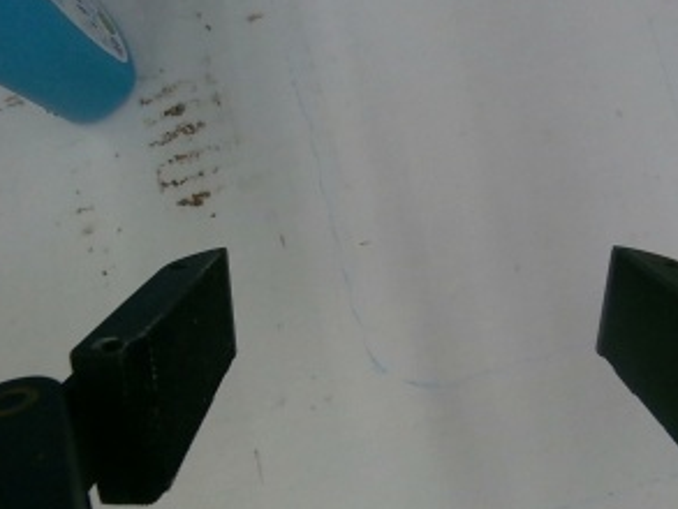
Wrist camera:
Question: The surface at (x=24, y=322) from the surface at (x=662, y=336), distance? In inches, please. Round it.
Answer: 11

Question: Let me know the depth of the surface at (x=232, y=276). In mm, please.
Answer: 247

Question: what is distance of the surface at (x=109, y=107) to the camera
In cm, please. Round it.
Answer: 24

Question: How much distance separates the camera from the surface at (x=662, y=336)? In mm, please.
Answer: 78

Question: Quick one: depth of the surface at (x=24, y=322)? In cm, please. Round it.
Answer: 25

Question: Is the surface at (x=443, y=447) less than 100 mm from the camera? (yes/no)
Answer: no

